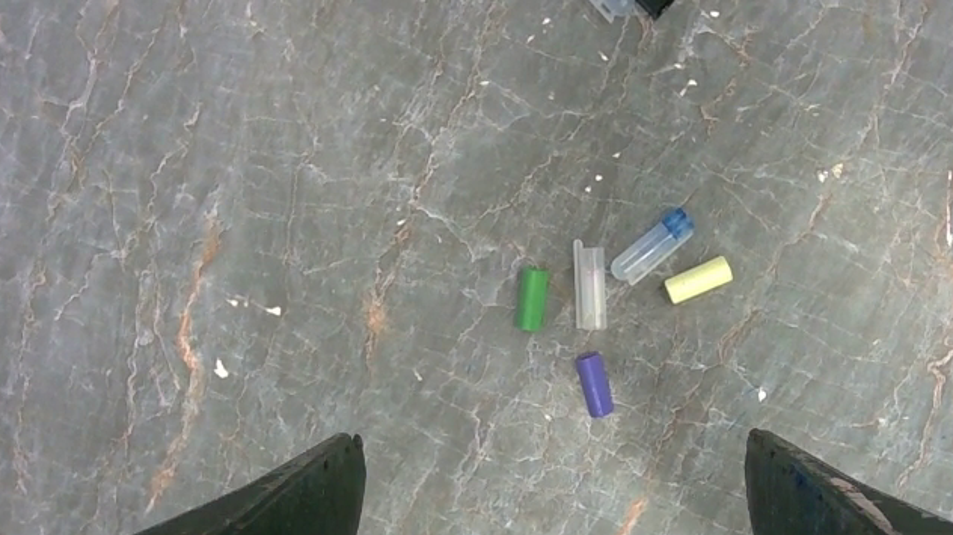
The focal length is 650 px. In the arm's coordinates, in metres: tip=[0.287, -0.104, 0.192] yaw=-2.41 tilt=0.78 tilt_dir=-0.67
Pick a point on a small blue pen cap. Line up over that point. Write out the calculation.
Small blue pen cap: at (596, 392)
Where the gripper would land: (616, 359)
Offset right in the image ≈ -0.010 m
Offset up in the image ≈ -0.015 m
Image right, in the arm's axes = (cos(yaw), sin(yaw)) = (cos(-2.41), sin(-2.41)) = (-0.744, -0.668)
Image up, in the arm's axes = (-sin(yaw), cos(yaw)) = (0.668, -0.744)
Move = offset right × image right + offset up × image up = -0.010 × (-0.744, -0.668) + (-0.015) × (0.668, -0.744) = (-0.003, 0.018) m
New position = tip + move = (0.287, -0.104) + (-0.003, 0.018) = (0.284, -0.086) m
Distance to move = √((-0.003)² + 0.018²) = 0.018 m
Lined up to begin with (within 0.02 m)? 0.018 < 0.02, so yes
